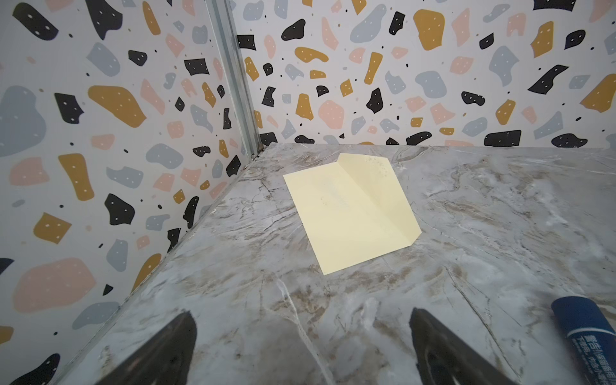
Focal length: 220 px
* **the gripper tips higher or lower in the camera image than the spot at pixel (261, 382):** higher
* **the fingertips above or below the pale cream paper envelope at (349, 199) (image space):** below
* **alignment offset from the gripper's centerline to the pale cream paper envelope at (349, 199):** 0.075 meters right / 0.057 meters down
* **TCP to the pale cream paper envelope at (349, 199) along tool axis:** 0.235 meters
